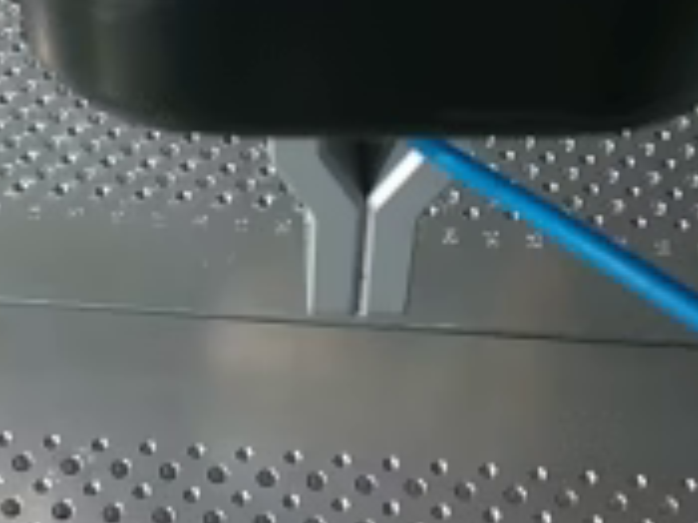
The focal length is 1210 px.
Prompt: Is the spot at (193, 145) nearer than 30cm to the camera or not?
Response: No.

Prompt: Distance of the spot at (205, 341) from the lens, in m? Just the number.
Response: 0.532

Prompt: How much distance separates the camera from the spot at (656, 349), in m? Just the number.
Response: 0.548

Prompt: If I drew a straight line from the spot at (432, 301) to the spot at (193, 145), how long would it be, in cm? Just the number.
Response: 14.9

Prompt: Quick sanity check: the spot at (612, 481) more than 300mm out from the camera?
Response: Yes.

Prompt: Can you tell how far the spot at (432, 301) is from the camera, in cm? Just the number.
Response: 55.6

